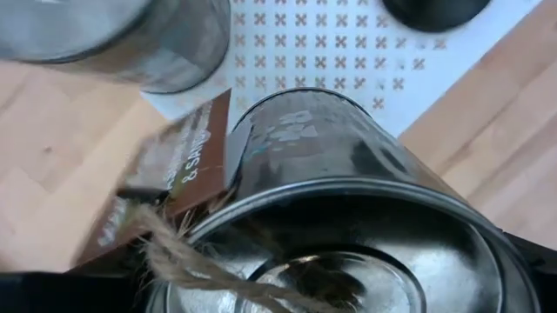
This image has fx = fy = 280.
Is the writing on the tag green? No, it's white.
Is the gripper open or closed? It is partly open, with its fingers spread around a metal container.
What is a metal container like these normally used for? Holding or storing things.
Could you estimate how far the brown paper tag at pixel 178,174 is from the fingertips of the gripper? 5.5cm
